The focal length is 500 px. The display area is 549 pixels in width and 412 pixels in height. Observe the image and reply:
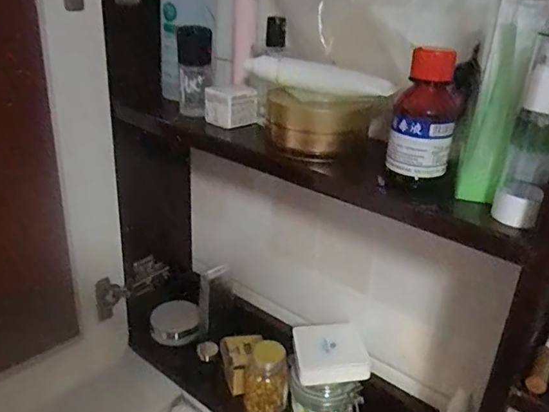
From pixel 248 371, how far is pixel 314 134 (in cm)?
28.9

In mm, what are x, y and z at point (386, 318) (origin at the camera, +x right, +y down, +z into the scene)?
(122, 123, 548)

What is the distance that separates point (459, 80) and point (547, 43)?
0.105 metres

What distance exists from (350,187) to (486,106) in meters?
0.116

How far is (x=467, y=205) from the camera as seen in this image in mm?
357

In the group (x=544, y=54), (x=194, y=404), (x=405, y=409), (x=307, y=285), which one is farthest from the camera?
(x=194, y=404)

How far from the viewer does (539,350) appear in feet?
1.110

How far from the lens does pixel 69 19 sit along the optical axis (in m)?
0.531

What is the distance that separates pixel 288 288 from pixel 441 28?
388 millimetres

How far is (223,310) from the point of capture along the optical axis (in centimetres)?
68.2

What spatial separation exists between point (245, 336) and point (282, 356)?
0.100m

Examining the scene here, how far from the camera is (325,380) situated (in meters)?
0.521

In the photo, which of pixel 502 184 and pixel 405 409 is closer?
pixel 502 184

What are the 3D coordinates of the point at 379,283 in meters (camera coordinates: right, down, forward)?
(0.112, 0.083, 0.535)

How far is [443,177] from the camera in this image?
0.372 m

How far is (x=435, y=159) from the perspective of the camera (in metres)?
0.366

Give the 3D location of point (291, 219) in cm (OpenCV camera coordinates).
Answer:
(2.1, 1.7, 62.8)

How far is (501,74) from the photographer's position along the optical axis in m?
0.344

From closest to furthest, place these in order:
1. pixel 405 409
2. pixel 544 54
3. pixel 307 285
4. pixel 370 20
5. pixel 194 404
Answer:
pixel 544 54, pixel 370 20, pixel 405 409, pixel 307 285, pixel 194 404

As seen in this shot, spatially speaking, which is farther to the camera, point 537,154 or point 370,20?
point 370,20

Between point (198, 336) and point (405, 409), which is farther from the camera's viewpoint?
point (198, 336)

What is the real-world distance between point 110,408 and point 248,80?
51.8 cm

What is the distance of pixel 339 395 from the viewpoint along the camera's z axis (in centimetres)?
53.2
